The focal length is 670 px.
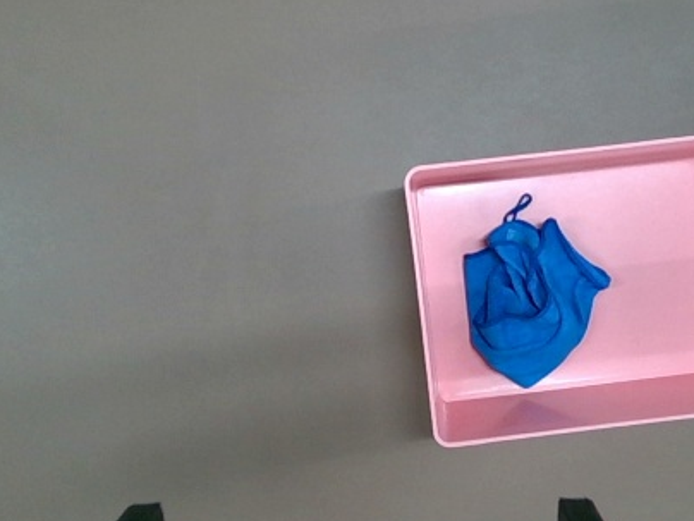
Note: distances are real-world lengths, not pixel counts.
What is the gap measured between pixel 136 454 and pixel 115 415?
45mm

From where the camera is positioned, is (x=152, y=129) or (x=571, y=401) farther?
(x=152, y=129)

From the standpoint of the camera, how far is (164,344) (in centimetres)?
67.5

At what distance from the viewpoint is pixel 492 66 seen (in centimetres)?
62.6

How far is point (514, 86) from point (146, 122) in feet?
1.164

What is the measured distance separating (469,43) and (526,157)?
154mm

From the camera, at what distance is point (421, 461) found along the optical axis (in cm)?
66.2

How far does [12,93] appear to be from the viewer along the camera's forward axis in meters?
0.669

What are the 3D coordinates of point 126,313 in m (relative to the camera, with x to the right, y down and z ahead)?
(-0.216, 0.053, 0.676)

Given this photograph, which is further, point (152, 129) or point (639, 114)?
point (152, 129)

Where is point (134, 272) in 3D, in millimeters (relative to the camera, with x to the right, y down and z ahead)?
(-206, 12, 672)

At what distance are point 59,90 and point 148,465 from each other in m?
0.379

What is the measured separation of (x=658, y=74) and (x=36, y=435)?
2.330 feet

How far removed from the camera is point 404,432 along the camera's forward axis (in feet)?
2.168

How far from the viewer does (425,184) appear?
631mm

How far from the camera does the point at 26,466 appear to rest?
2.289 ft

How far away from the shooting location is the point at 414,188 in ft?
2.066

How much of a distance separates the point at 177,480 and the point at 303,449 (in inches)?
5.19

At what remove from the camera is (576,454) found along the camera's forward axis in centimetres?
64.7

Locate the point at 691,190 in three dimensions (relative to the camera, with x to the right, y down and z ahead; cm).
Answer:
(33.4, -6.9, 61.7)
